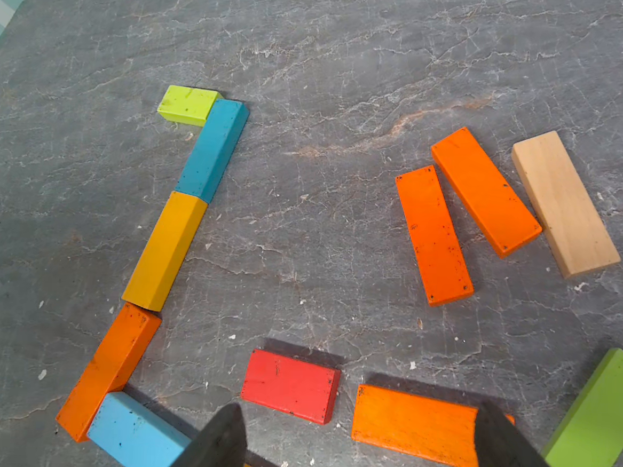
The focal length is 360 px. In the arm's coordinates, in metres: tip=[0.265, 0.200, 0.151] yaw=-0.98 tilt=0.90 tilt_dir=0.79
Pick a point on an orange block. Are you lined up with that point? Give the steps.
Orange block: pixel (414, 428)
Where the gripper would land if lowered straight down: (414, 414)
Error right in the picture ≈ -0.001 m
Error up in the picture ≈ -0.007 m
Picture right, in the arm's axes = (cos(yaw), sin(yaw)) = (cos(-0.98), sin(-0.98)) = (0.557, -0.830)
Picture up, in the arm's axes = (-sin(yaw), cos(yaw)) = (0.830, 0.557)
Move = error right × picture right + error up × picture up = -0.001 × (0.557, -0.830) + (-0.007) × (0.830, 0.557) = (-0.006, -0.003) m
New position = tip + move = (0.265, 0.200) + (-0.006, -0.003) = (0.259, 0.197) m
Distance to move = √((-0.006)² + (-0.003)²) = 0.007 m
Lined up (within 0.02 m)? 0.007 < 0.02, so yes
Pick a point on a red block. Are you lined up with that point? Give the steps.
Red block: pixel (289, 386)
Where the gripper would land if lowered straight down: (414, 414)
Error right in the picture ≈ -0.079 m
Error up in the picture ≈ 0.015 m
Picture right, in the arm's axes = (cos(yaw), sin(yaw)) = (cos(-0.98), sin(-0.98)) = (0.557, -0.830)
Picture up, in the arm's axes = (-sin(yaw), cos(yaw)) = (0.830, 0.557)
Move = error right × picture right + error up × picture up = -0.079 × (0.557, -0.830) + 0.015 × (0.830, 0.557) = (-0.032, 0.074) m
New position = tip + move = (0.265, 0.200) + (-0.032, 0.074) = (0.233, 0.274) m
Distance to move = √((-0.032)² + 0.074²) = 0.081 m
Lined up (within 0.02 m)? 0.081 ≥ 0.02, so no
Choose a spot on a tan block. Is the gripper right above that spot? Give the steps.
Tan block: pixel (562, 203)
Where the gripper would land if lowered straight down: (414, 414)
Error right in the picture ≈ 0.100 m
Error up in the picture ≈ 0.116 m
Picture right, in the arm's axes = (cos(yaw), sin(yaw)) = (cos(-0.98), sin(-0.98)) = (0.557, -0.830)
Picture up, in the arm's axes = (-sin(yaw), cos(yaw)) = (0.830, 0.557)
Move = error right × picture right + error up × picture up = 0.100 × (0.557, -0.830) + 0.116 × (0.830, 0.557) = (0.152, -0.018) m
New position = tip + move = (0.265, 0.200) + (0.152, -0.018) = (0.417, 0.182) m
Distance to move = √(0.152² + (-0.018)²) = 0.153 m
Lined up (within 0.02 m)? 0.153 ≥ 0.02, so no
